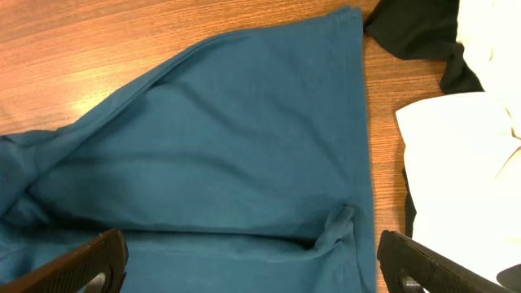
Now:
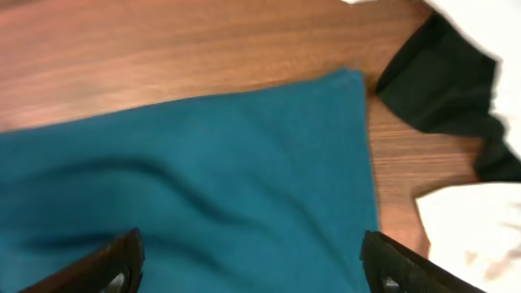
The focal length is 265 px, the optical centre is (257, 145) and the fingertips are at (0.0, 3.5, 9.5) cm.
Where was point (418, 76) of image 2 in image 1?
[400, 13]
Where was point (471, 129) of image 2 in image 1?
[439, 54]
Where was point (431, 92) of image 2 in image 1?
[409, 25]
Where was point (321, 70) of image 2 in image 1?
[323, 10]
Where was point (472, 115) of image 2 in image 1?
[440, 42]
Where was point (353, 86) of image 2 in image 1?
[354, 21]
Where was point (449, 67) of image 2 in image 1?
[424, 4]
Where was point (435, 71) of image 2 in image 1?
[413, 7]
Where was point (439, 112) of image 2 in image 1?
[414, 42]
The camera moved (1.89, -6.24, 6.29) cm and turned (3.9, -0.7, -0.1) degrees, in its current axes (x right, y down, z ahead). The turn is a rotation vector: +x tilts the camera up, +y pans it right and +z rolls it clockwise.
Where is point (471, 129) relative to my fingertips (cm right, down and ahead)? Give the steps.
Same point in image 1: (439, 54)
Lens distortion: small
With the camera's turn undone = (439, 54) rotated by (-3.9, 0.7, 0.1) degrees = (440, 73)
Disparity in y = 73 - 129 = -56 px
Pixels from centre = 73 - 145 = -72 px
Depth = (focal length * move down - pixels from centre * move ahead) / disparity = (265 * (-6.24) - (-72) * 6.29) / (-56) = (-1653.6 - (-452.88)) / (-56) = -1200.72 / (-56) = 21.4 cm
Right of the camera ~ 17.5 cm
Down from the camera ~ -1.4 cm
From the fingertips = (right, down, depth) - fingertips = (17.5, -1.4, 21.4) - (0.0, 3.5, 9.5) = (17.5, -4.9, 11.9) cm
Would closing now pinch that exact spot? no
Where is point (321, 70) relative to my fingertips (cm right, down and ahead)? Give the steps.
Same point in image 1: (323, 10)
Lens distortion: small
With the camera's turn undone = (323, 10) rotated by (-3.9, 0.7, 0.1) degrees = (325, 32)
Disparity in y = 32 - 70 = -38 px
Pixels from centre = 32 - 145 = -113 px
Depth = (focal length * move down - pixels from centre * move ahead) / disparity = (265 * (-6.24) - (-113) * 6.29) / (-38) = (-1653.6 - (-710.77)) / (-38) = -942.83 / (-38) = 24.8 cm
Right of the camera = (x - centre x) * depth / focal length = (321 - 257) * 24.8 / 265 = 6.0 cm
Down from the camera = (y - centre y) * depth / focal length = (70 - 145) * 24.8 / 265 = -7.0 cm
From the fingertips = (right, down, depth) - fingertips = (6.0, -7.0, 24.8) - (0.0, 3.5, 9.5) = (6.0, -10.5, 15.3) cm
Would closing now pinch that exact spot? no
